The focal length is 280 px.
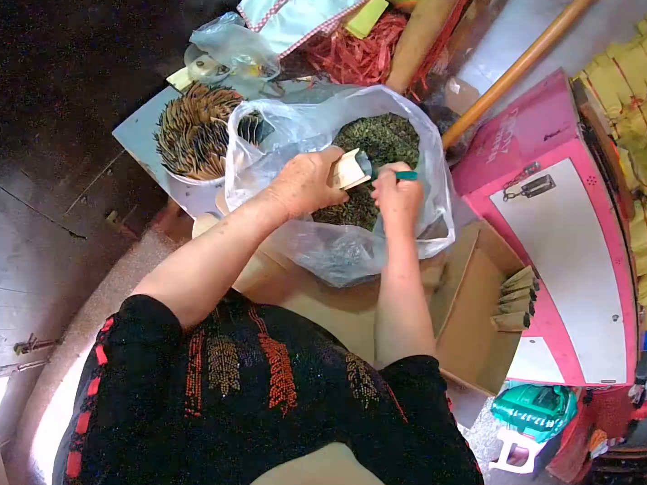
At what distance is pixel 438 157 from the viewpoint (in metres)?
0.422

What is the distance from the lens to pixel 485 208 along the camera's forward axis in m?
0.619

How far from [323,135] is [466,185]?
68.4 centimetres

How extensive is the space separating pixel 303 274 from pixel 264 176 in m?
0.172

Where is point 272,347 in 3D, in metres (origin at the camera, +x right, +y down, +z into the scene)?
(-0.049, 0.103, 0.255)

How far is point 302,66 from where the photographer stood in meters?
0.522

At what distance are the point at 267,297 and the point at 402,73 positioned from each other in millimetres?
566

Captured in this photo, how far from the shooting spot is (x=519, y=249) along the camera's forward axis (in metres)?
0.623

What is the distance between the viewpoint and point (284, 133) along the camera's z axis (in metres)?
0.363

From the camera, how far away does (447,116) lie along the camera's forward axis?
807 millimetres

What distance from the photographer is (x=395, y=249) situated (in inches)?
15.20

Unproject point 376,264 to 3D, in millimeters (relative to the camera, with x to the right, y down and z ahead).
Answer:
(82, 34, 424)

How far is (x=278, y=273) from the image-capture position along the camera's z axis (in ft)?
1.489

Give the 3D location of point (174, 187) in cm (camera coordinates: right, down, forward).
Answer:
(-25.9, -9.5, 43.1)

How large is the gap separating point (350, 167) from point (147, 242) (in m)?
0.760

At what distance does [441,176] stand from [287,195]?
10.75 inches

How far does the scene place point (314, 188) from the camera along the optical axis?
328mm
